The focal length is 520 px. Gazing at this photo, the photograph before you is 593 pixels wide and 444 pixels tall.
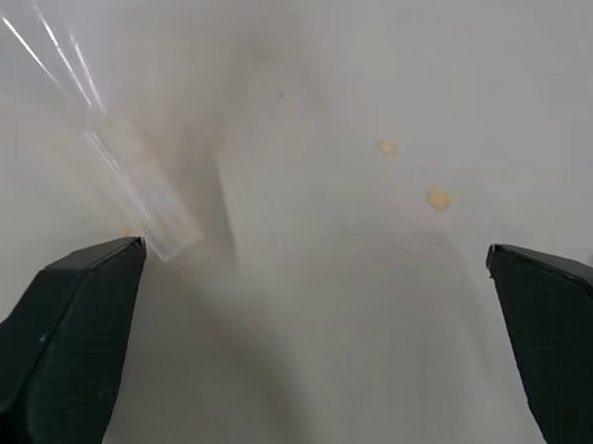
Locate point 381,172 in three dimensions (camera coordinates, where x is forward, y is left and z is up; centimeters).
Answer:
(11.6, -1.9, 1.1)

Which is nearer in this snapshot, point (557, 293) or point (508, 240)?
point (557, 293)

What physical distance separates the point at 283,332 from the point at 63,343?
0.153ft

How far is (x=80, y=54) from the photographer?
106 mm

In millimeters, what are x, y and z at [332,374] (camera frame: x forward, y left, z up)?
(100, -7, -30)

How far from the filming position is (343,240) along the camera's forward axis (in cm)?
11.1

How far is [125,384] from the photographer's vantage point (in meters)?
0.097

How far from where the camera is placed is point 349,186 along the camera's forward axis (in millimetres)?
114

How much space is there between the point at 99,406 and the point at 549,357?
0.070m

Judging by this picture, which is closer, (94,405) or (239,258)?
(94,405)

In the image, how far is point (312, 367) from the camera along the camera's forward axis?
10.0 cm

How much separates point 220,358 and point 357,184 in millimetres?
47

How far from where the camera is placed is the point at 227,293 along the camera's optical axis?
103 millimetres

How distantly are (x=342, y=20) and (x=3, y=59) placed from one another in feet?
0.249

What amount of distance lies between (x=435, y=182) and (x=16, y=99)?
0.092 metres

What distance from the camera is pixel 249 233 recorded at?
107 millimetres

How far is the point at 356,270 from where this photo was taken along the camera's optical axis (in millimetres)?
110

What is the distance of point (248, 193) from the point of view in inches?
4.29

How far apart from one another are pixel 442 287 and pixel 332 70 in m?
0.056

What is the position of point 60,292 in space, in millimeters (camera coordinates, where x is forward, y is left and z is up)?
(69, 32, -10)
